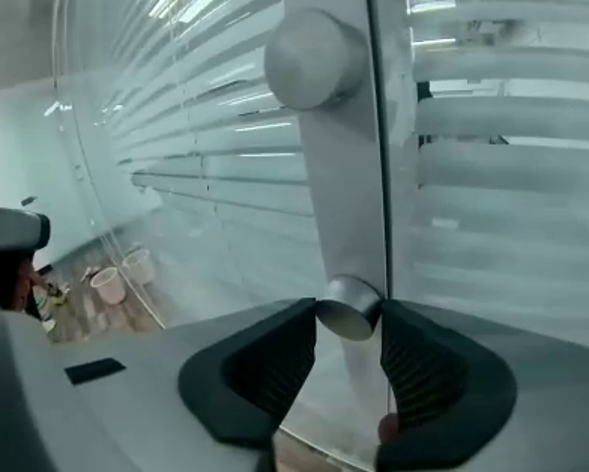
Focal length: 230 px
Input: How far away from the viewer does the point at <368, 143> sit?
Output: Around 0.076 m.
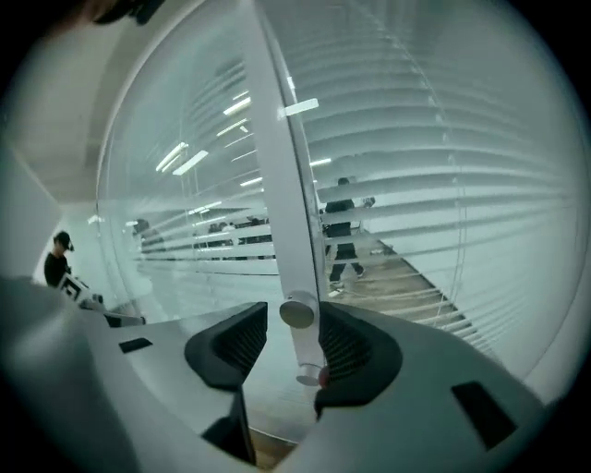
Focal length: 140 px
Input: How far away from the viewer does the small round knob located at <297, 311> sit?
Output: Around 0.101 m.
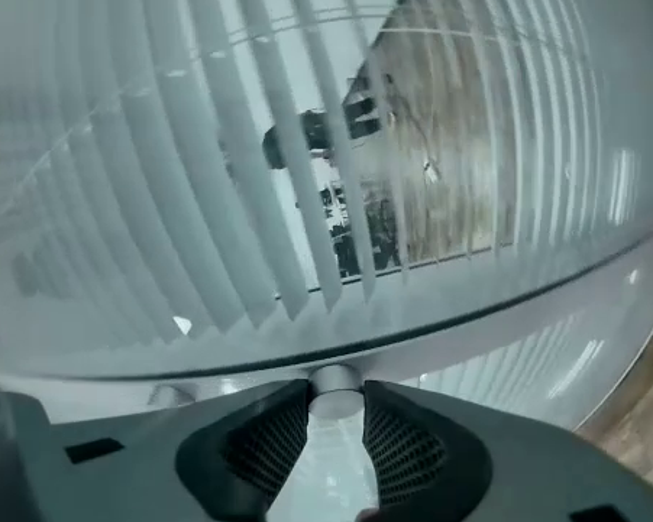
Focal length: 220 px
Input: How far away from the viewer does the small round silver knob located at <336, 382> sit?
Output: Around 0.099 m.
